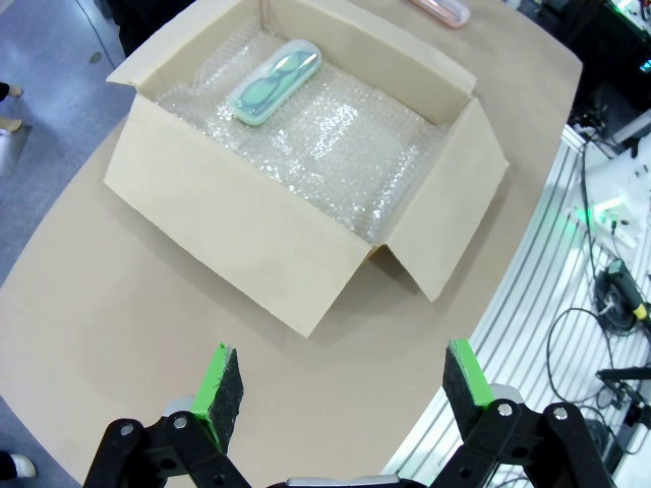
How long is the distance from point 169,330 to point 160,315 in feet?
0.075

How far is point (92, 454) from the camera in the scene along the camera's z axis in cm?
37.2

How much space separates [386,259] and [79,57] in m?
2.009

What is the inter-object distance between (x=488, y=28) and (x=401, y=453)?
0.813 meters

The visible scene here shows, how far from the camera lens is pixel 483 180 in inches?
17.85

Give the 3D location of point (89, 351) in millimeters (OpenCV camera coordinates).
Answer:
(-313, 135, 406)

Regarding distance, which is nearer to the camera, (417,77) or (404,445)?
(417,77)

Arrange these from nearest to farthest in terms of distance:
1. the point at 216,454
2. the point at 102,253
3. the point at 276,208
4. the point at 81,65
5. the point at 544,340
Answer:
the point at 216,454 → the point at 276,208 → the point at 102,253 → the point at 544,340 → the point at 81,65

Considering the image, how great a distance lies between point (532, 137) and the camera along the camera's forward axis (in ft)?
1.806

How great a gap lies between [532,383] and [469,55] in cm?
63.0

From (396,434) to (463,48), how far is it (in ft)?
2.132

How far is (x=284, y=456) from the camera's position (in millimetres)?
405

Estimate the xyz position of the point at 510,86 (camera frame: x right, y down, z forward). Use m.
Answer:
(0.339, -0.298, 0.572)

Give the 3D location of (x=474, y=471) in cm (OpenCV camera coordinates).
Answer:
(3.8, 5.6, 7.7)

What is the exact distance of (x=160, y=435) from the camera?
0.097m

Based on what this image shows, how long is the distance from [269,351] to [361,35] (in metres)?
0.440

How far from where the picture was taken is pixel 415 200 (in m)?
0.379

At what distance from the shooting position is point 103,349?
1.344 feet

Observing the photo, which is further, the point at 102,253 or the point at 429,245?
the point at 102,253

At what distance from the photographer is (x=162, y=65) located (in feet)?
1.336

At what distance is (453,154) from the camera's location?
40.6 cm

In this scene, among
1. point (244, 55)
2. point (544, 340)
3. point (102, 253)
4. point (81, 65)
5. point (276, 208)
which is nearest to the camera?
point (276, 208)

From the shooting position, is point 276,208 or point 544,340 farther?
point 544,340
